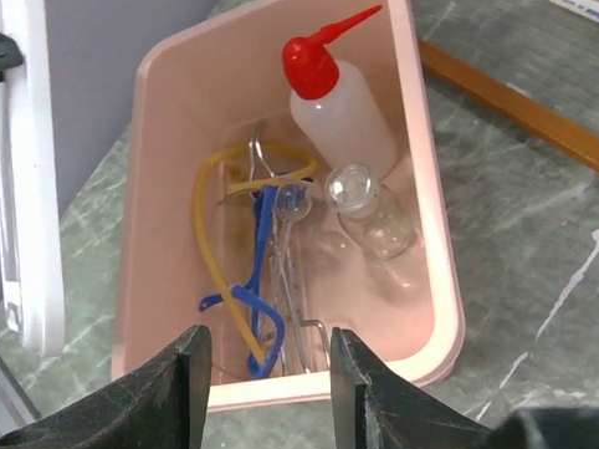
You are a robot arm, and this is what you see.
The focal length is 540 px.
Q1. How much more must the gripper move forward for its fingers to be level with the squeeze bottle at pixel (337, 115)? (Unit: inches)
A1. 9.9 in

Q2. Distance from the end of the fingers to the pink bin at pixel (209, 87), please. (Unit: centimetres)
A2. 36.0 cm

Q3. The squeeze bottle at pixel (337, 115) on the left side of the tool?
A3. nope

